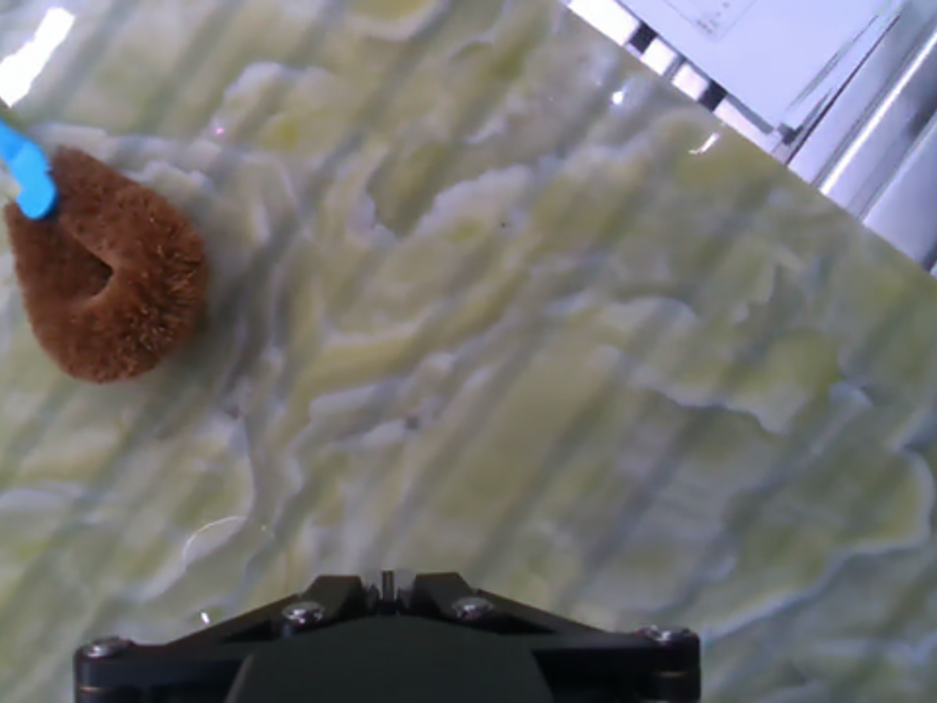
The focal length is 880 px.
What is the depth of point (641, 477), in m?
0.392
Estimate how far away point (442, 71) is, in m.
0.394
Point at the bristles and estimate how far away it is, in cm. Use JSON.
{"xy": [110, 274], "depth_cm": 36.4}
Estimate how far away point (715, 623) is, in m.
0.391
